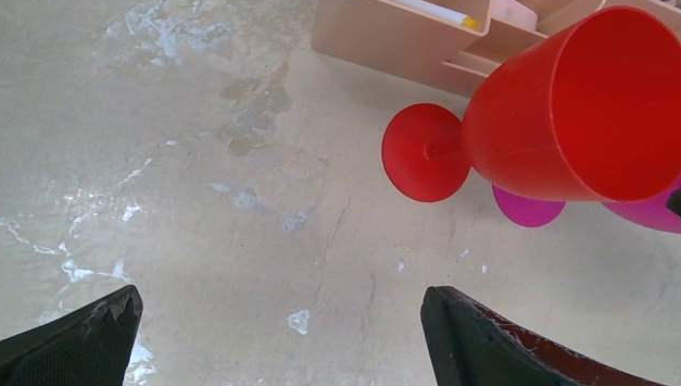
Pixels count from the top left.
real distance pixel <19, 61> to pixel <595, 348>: 479 mm
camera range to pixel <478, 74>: 330 mm
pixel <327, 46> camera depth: 325 mm
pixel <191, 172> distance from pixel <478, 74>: 205 mm
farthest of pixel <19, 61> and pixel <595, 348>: Pixel <595, 348>
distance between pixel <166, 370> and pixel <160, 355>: 11 mm
